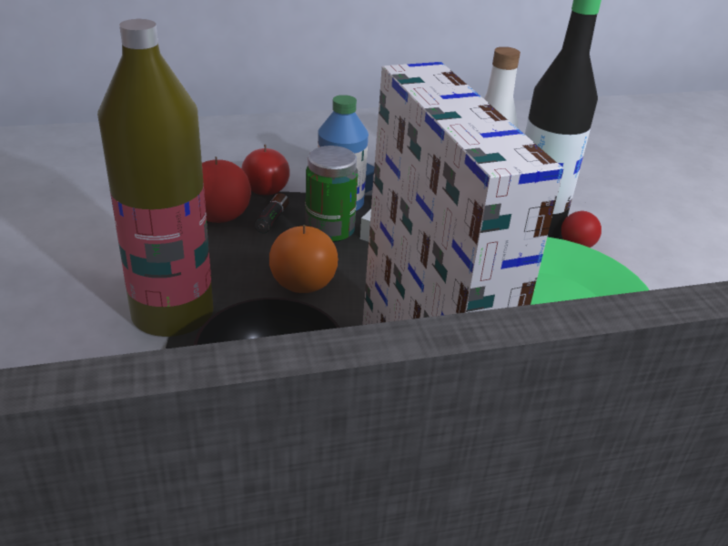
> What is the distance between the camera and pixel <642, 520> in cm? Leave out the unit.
34.4
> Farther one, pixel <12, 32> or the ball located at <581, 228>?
pixel <12, 32>
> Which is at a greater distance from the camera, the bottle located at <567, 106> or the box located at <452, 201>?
bottle
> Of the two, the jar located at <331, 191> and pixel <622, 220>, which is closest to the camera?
jar located at <331, 191>
